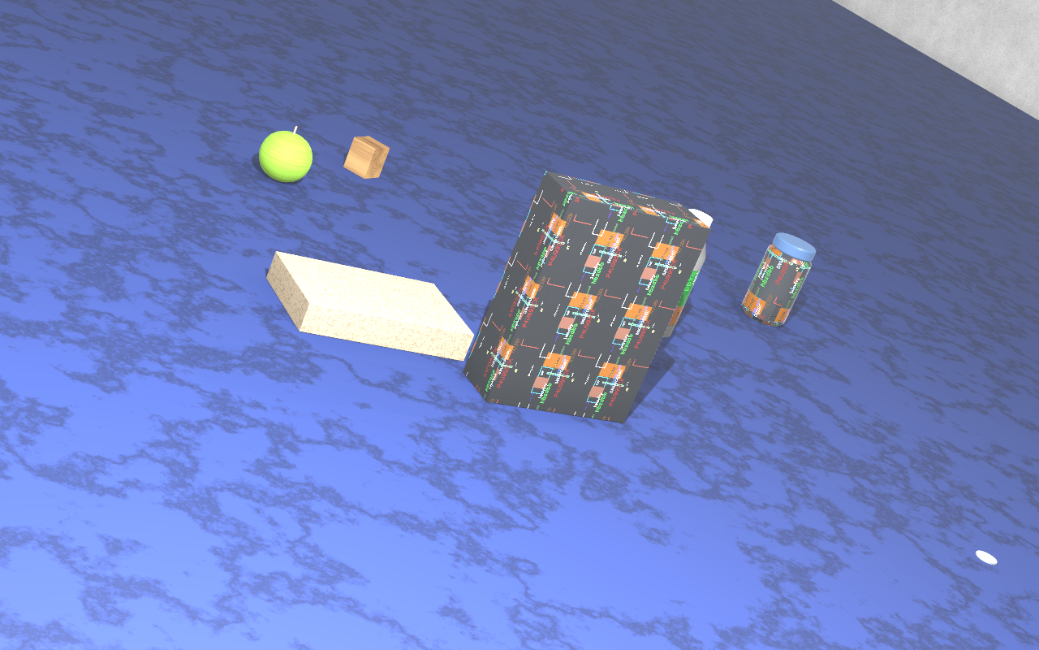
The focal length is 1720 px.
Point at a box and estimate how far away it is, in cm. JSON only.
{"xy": [368, 307], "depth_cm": 163.8}
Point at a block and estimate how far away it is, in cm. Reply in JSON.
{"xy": [366, 157], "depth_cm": 211.4}
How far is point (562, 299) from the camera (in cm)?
160.1
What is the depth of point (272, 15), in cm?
272.7
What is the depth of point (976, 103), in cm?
525.6
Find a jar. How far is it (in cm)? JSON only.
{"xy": [778, 279], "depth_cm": 218.6}
